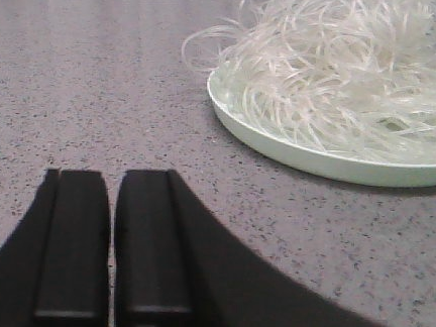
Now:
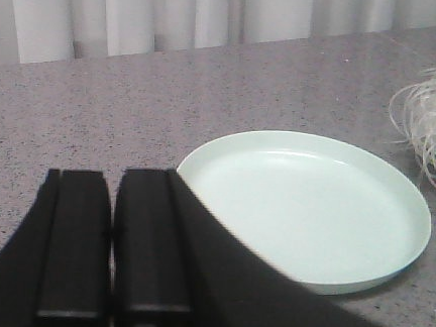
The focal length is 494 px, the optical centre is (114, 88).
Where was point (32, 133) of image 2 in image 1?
[54, 46]
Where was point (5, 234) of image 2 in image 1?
[17, 117]
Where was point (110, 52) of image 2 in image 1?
out of view
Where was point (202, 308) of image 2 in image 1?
on the gripper
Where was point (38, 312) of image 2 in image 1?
on the gripper
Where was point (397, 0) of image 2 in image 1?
out of view
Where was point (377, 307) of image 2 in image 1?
out of view
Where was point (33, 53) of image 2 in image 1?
out of view
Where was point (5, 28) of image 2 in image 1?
out of view
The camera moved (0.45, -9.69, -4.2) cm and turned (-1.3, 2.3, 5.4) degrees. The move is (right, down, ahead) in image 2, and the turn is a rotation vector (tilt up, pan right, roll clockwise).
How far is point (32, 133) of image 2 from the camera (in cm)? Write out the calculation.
Match in image 1: (54, 46)
Lens distortion: small
With the camera's turn undone = (54, 46) rotated by (1.3, -2.3, -5.4) degrees = (29, 41)
Parallax in y = 41 - 133 = -92 px
Pixels from centre = 41 - 88 = -47 px
Depth = (focal length · move down - pixels from centre · move ahead) / parallax = (494 · (-9.69) - (-47) · (-4.2)) / (-92) = (-4786.86 - 197.4) / (-92) = -4984.26 / (-92) = 54.2 cm
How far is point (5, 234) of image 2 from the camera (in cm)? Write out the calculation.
Match in image 1: (17, 117)
Lens distortion: small
With the camera's turn undone = (17, 117) rotated by (1.3, -2.3, -5.4) degrees = (-1, 116)
Parallax in y = 116 - 234 = -118 px
Pixels from centre = 116 - 88 = 28 px
Depth = (focal length · move down - pixels from centre · move ahead) / parallax = (494 · (-9.69) - 28 · (-4.2)) / (-118) = (-4786.86 - (-117.6)) / (-118) = -4669.26 / (-118) = 39.6 cm
